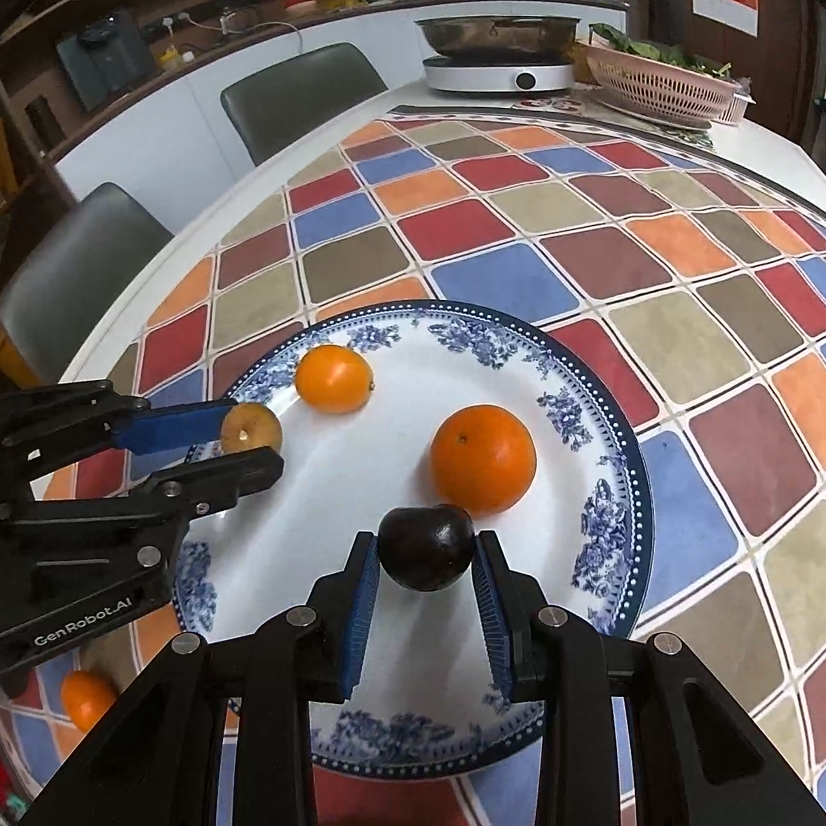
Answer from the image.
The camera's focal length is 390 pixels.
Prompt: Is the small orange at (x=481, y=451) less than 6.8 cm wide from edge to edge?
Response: yes

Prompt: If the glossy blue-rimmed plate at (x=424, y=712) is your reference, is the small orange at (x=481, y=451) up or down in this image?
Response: up

